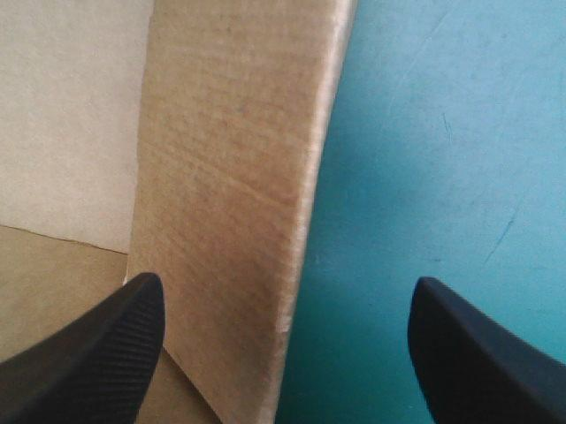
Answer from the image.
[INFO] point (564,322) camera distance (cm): 20.6
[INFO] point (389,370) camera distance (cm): 22.3
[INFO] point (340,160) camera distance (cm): 20.8
